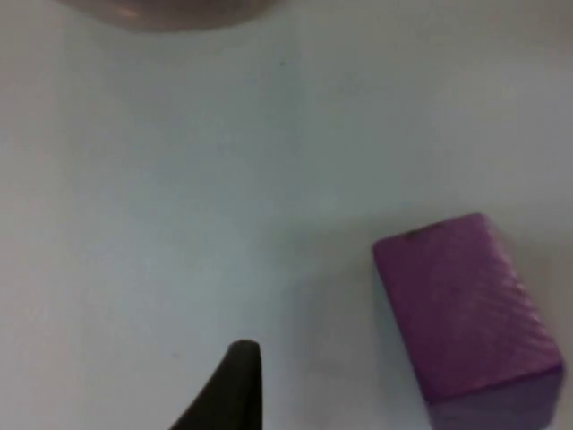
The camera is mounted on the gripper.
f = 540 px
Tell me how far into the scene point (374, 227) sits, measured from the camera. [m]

0.135 m

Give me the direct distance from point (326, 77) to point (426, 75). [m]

0.024 m

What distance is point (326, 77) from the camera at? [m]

0.133 m

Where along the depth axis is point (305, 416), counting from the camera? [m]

0.142 m

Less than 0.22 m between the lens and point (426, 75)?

yes

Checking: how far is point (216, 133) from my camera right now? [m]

0.137 m

